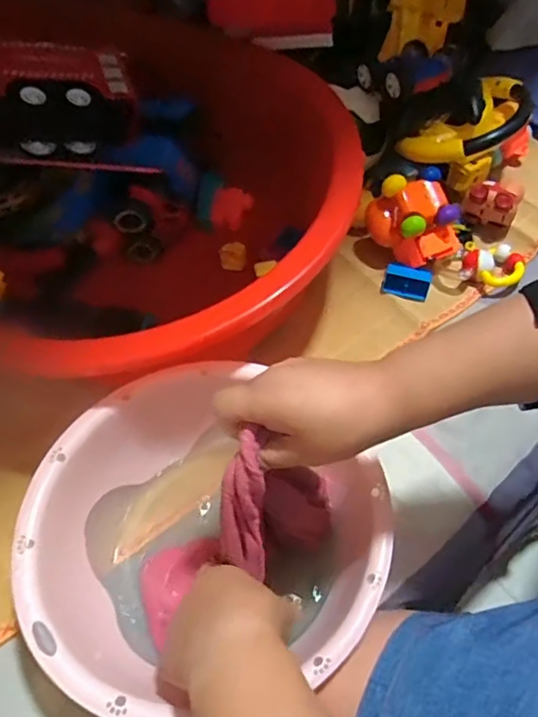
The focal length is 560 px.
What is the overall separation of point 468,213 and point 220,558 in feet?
1.781

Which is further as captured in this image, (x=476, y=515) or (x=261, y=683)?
(x=476, y=515)

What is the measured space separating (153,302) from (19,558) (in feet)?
1.258

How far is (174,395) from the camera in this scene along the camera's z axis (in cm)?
57.4

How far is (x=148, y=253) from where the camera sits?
77.5cm

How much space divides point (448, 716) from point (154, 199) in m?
0.661

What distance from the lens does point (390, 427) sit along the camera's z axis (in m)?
0.384

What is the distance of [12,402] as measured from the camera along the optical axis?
67.6 centimetres

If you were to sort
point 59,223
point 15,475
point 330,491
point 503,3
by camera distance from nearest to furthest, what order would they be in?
point 330,491 < point 15,475 < point 59,223 < point 503,3

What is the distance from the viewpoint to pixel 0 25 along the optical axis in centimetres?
121.4

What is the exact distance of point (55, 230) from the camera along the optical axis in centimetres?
79.6

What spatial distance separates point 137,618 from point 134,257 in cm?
44.4

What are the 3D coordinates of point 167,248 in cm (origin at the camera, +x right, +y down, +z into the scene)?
(-12.8, -14.5, 77.8)

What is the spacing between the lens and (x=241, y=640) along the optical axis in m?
0.355

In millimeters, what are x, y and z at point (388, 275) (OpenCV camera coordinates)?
(155, -105, 708)

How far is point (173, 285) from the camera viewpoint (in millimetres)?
786

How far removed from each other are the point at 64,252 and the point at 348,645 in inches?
24.26

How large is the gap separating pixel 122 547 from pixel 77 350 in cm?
20.0

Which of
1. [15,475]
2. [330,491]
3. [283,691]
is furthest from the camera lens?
[15,475]

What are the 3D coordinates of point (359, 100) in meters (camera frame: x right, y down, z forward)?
(0.125, -0.348, 0.757)

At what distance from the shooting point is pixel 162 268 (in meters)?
0.782

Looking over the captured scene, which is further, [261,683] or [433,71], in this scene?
[433,71]

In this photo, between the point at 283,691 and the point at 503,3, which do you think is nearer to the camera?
the point at 283,691
